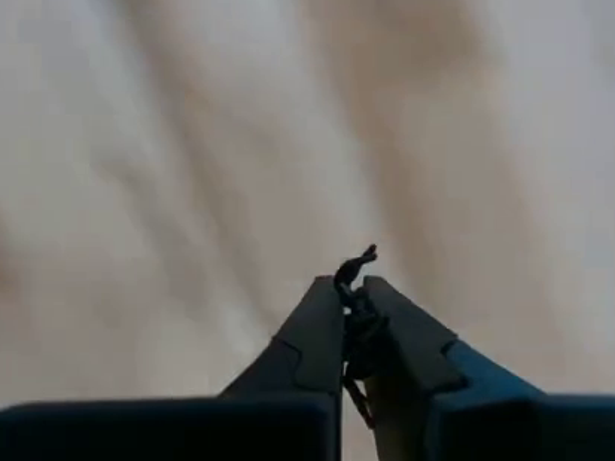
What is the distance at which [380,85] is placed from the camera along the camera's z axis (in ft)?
0.415

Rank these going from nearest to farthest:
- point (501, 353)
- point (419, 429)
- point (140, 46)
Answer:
point (419, 429) < point (140, 46) < point (501, 353)

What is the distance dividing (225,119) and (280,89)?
0.017 m

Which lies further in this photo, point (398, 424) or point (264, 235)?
point (264, 235)

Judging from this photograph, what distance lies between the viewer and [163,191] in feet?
0.433

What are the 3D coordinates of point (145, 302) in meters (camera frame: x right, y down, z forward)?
(-0.047, 0.021, 0.140)

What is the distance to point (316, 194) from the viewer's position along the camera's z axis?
13.3 cm

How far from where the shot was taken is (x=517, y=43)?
0.125 metres

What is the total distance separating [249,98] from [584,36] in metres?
0.090

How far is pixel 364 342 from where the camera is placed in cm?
8.9

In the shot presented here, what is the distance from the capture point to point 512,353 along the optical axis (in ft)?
0.483

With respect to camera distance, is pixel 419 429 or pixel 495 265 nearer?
pixel 419 429

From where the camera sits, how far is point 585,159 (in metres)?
0.133

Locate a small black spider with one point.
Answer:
(352, 269)

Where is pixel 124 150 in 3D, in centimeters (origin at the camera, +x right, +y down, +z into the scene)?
(-4.9, -2.1, 12.9)

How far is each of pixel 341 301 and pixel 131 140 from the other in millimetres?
75

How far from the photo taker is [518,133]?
13.1cm

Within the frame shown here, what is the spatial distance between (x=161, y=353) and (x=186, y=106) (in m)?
0.072
